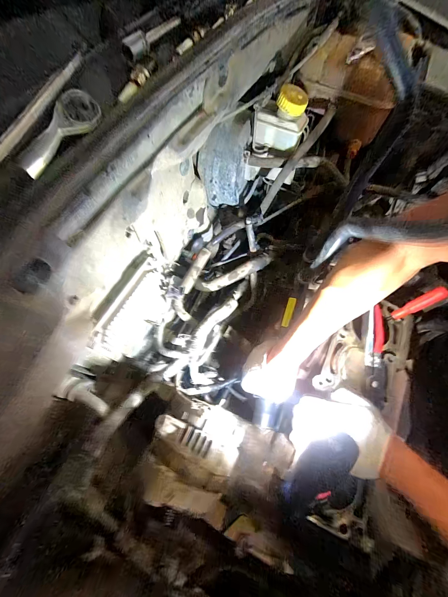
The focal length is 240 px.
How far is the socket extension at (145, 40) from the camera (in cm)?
23.1
